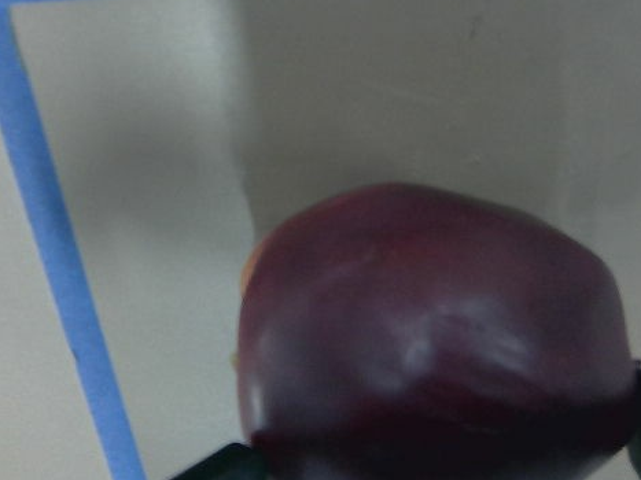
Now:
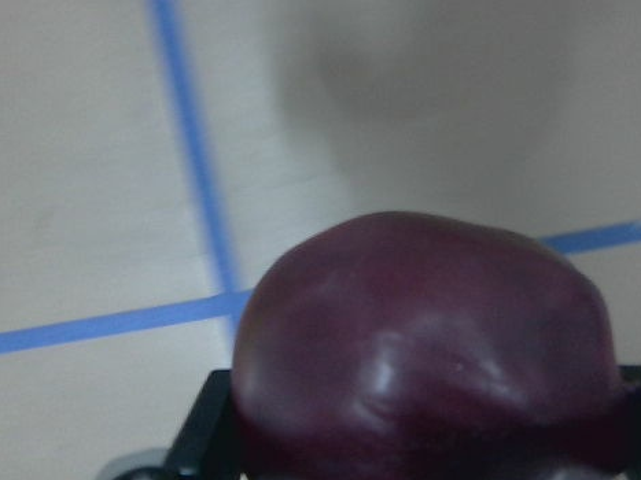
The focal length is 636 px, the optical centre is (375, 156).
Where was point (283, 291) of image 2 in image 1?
moved
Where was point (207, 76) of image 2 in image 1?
out of view
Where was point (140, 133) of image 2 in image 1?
out of view
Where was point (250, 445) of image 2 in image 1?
moved
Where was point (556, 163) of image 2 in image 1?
out of view
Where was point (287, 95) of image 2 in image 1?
out of view
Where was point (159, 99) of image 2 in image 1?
out of view
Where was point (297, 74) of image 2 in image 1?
out of view
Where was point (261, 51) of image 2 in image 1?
out of view
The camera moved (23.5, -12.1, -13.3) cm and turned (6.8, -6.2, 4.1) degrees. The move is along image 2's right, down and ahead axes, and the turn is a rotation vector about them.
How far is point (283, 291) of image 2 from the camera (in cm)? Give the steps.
Match in image 1: it moved, so can't triangulate
Estimated depth ≈ 13.9 cm
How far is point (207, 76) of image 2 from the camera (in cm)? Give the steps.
Match in image 1: out of view, so can't triangulate
Estimated depth ≈ 25.1 cm
